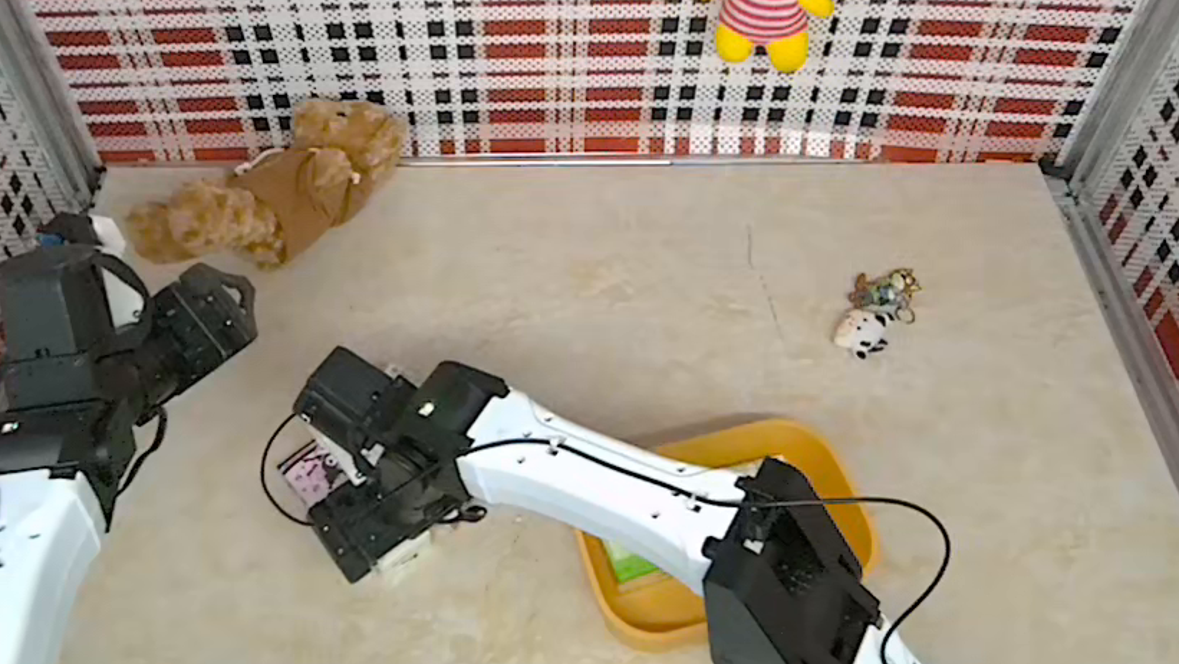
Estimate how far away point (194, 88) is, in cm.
120.9
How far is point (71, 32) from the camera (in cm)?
114.0
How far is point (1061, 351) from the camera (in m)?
1.08
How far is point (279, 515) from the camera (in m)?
0.75
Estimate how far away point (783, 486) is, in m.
0.60
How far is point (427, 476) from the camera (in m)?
0.69
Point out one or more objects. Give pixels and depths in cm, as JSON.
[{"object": "fox figure keychain", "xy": [899, 291], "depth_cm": 110.2}, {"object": "brown teddy bear plush", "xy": [267, 207], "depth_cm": 107.4}, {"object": "white black cow plush", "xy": [865, 334], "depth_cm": 106.4}]
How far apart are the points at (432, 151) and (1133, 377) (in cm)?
81.0
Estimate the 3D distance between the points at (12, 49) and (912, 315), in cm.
97.6
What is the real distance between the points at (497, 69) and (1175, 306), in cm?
77.4
